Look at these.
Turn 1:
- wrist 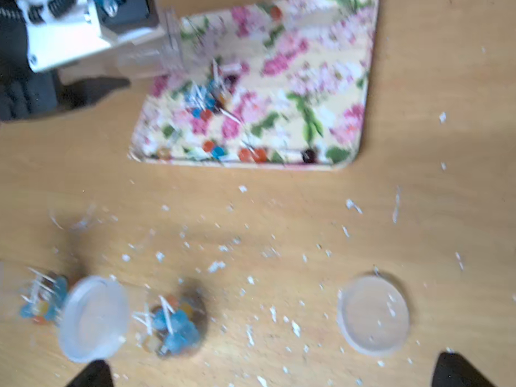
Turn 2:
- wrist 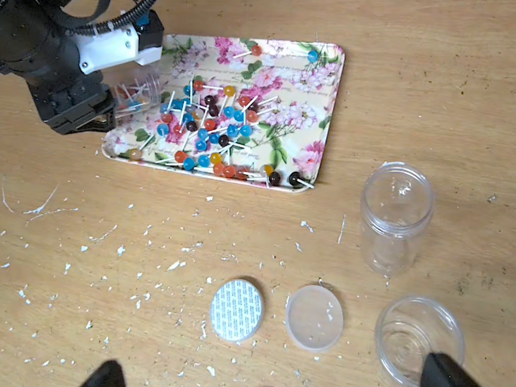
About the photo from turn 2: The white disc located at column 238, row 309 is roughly 2.1 in across.
